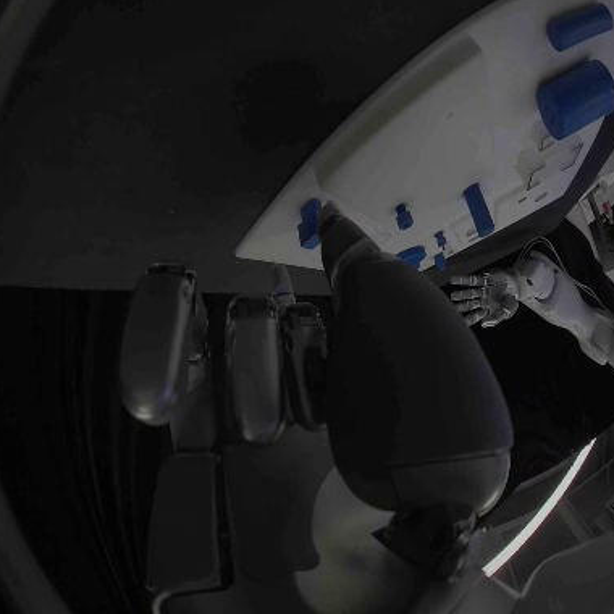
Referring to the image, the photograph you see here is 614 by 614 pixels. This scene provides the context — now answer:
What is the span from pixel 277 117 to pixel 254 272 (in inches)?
6.85

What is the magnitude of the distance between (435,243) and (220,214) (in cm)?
30.3

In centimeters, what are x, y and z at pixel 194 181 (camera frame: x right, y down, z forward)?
(-7.6, -6.5, 12.5)

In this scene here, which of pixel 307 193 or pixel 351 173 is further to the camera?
pixel 307 193

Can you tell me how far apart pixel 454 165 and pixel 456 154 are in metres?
0.012

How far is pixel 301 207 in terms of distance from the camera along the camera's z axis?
165 mm

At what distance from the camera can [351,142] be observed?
0.342 ft

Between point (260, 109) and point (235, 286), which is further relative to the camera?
point (235, 286)

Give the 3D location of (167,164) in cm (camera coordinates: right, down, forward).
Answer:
(-8.7, -6.7, 10.6)

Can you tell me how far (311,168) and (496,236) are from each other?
45.1 cm

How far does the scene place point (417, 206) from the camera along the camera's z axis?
0.543 feet

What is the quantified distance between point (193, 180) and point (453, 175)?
0.620 feet

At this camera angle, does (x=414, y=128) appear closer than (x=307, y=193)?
Yes

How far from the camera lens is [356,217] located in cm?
19.1

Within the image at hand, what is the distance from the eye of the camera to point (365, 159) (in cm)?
10.9

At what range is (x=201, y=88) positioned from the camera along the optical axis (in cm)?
7.6

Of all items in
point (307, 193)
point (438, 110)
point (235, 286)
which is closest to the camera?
point (438, 110)

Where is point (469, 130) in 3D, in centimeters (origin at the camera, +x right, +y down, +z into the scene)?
(9.8, -8.7, 9.0)

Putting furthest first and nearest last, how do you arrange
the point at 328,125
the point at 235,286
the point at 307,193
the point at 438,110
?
the point at 235,286, the point at 307,193, the point at 328,125, the point at 438,110

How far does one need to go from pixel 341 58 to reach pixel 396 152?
54mm

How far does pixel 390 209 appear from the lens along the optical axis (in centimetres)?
16.4

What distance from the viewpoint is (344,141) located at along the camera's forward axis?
0.107m

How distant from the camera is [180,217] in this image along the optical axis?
0.148 m
